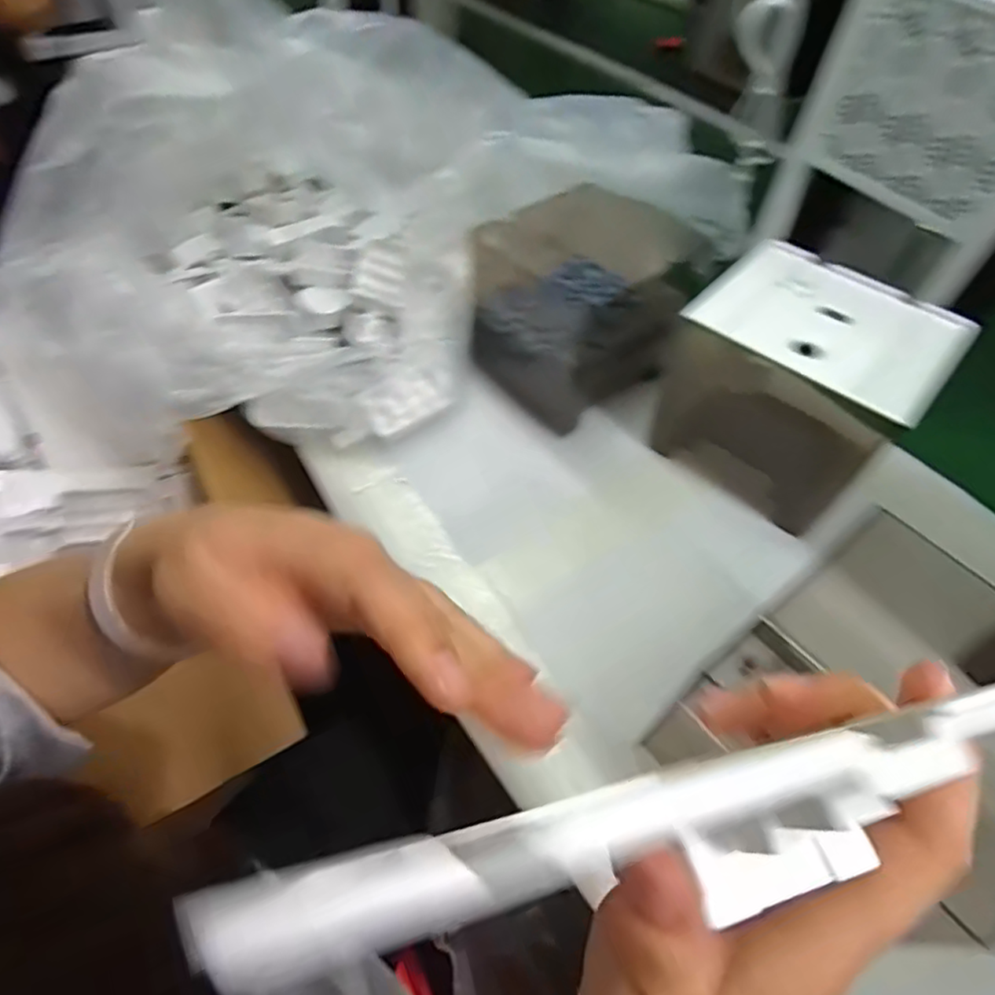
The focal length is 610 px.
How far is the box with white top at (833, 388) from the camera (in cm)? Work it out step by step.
Edges: (926, 303), (785, 531)
Real size ≈ 21.7 cm
Size in pixels = sqrt((926 - 785)^2 + (531 - 303)^2) = 268 px
Depth = focal length * real size / size in pixels = 610 * 21.7 / 268 = 49.4 cm
